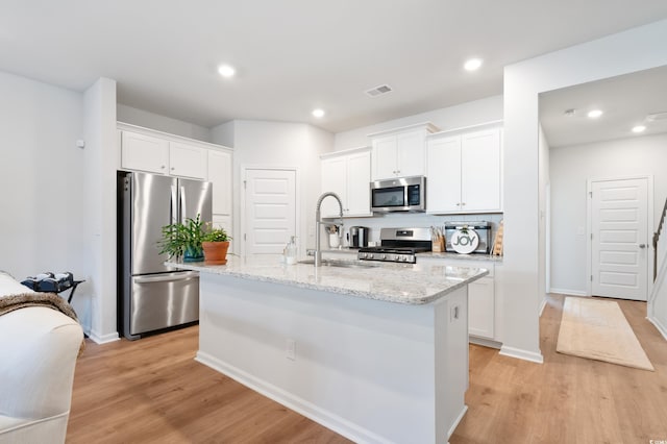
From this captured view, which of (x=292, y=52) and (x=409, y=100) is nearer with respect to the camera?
(x=292, y=52)

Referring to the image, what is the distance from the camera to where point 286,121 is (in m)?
4.70

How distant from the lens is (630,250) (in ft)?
16.7

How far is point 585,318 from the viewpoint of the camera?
4105 mm

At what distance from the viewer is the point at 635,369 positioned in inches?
105

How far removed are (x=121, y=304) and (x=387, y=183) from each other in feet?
11.0

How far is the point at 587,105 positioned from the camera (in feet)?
11.2

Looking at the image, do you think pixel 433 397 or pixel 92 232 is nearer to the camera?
pixel 433 397

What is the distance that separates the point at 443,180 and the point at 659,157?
376 cm

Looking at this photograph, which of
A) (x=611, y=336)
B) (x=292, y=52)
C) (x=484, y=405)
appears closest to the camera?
(x=484, y=405)

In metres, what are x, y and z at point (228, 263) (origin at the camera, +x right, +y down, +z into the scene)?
(-0.79, 0.31, 2.44)

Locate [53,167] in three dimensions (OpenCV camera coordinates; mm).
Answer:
(-2988, -584, 3480)

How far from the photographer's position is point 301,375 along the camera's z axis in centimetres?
206

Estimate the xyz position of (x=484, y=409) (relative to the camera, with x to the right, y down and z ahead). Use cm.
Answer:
(97, 120, 209)

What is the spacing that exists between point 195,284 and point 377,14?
11.0 ft

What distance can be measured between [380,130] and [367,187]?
0.92m

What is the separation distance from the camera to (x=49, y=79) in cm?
337

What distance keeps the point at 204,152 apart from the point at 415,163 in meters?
2.73

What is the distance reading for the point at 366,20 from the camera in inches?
95.1

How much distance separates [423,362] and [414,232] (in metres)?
2.89

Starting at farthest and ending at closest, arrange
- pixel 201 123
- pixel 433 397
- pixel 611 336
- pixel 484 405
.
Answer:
pixel 201 123 → pixel 611 336 → pixel 484 405 → pixel 433 397

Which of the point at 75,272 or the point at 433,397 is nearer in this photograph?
the point at 433,397

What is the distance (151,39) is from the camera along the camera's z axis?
2.65 metres
